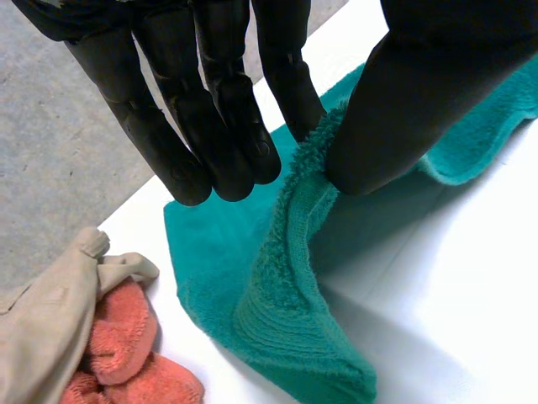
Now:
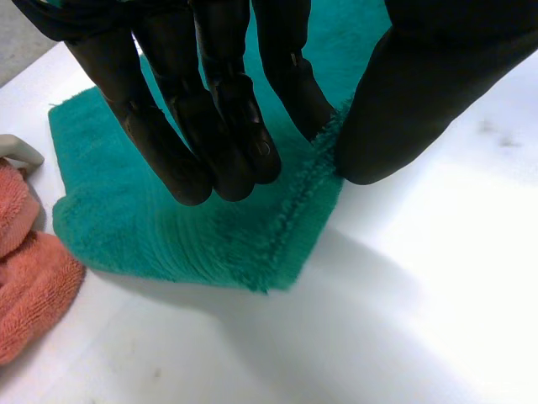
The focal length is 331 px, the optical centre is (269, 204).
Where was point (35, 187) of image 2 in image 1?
[153, 303]
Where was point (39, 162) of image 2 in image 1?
[155, 276]
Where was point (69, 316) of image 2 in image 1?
out of view
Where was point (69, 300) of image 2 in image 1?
out of view
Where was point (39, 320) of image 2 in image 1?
out of view
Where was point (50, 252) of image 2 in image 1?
[168, 380]
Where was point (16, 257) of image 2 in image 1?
[135, 382]
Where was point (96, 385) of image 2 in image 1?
out of view
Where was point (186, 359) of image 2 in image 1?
out of view
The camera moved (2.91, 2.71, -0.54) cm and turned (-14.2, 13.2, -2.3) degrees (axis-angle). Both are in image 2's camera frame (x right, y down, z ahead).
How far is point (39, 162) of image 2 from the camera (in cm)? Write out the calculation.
Match in image 1: (155, 276)
Lens distortion: small
With the camera's turn undone = (155, 276) rotated by (14.2, -13.2, 2.3) degrees = (63, 189)
Disparity in y = 189 - 162 = 27 px
Pixels from centre = 189 - 204 = -15 px
Depth = (focal length · move down - pixels from centre · move ahead) / disparity = (331 · 2.71 - (-15) · (-0.54)) / 27 = (897.01 - 8.1) / 27 = 888.91 / 27 = 32.9 cm
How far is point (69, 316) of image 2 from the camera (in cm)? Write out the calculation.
Match in image 1: out of view, so can't triangulate
Depth by eye ≈ 20.9 cm
